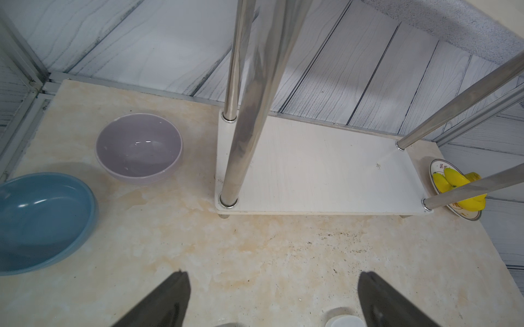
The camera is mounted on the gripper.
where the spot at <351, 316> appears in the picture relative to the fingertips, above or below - below
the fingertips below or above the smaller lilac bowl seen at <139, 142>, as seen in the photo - below
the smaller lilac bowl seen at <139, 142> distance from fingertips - 325 mm
